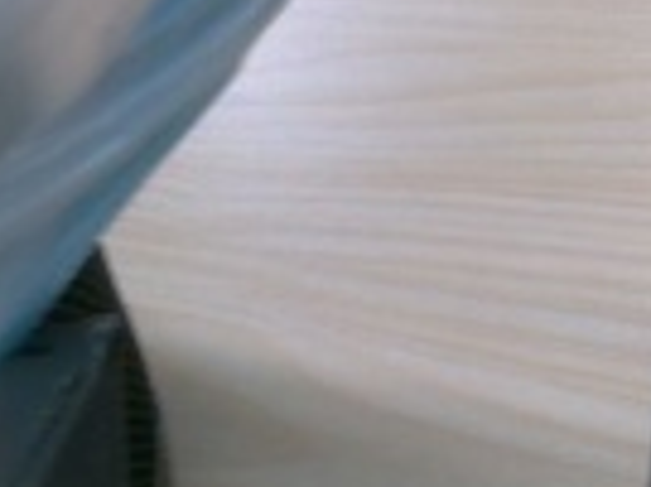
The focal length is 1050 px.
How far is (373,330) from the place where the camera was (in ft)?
0.787

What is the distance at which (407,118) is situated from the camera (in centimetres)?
28.7

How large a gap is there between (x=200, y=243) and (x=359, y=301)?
4.8 cm

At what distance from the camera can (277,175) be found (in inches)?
11.06

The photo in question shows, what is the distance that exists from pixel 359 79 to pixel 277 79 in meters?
0.025

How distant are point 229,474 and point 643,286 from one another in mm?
100

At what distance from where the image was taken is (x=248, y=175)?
0.283 m

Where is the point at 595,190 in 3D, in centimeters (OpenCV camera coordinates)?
(6.5, -1.2, 25.6)

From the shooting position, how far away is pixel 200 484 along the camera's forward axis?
222 millimetres

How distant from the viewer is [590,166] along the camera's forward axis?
26.1 cm

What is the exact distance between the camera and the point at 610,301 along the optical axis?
233 millimetres

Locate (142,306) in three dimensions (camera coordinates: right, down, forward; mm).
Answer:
(-46, 16, 260)

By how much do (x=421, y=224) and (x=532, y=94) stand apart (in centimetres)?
5.3

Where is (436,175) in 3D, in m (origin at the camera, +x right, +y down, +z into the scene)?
(0.028, -0.017, 0.270)

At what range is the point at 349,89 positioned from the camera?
0.300 metres

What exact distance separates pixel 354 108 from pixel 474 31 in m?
0.044

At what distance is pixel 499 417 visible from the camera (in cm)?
21.9
